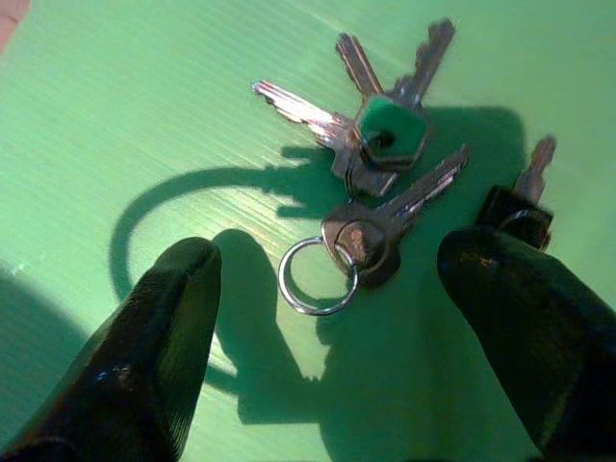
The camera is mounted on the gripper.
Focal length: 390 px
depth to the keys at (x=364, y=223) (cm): 10.6
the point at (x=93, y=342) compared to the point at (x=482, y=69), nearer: point at (x=93, y=342)
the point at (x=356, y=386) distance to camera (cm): 11.0
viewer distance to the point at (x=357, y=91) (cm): 11.0
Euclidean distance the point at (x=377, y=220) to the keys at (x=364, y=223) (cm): 0.4
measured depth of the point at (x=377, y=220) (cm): 10.6
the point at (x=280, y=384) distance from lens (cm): 11.2
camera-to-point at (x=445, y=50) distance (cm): 10.9
